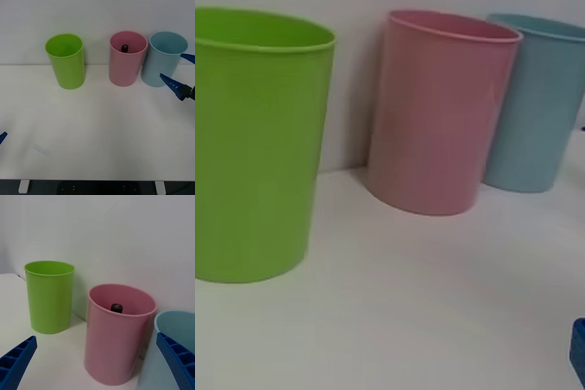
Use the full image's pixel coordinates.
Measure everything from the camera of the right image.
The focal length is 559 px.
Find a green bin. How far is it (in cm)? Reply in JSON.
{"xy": [242, 145], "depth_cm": 44.4}
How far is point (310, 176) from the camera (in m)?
0.498
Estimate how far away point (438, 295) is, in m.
0.524
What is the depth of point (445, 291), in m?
0.533
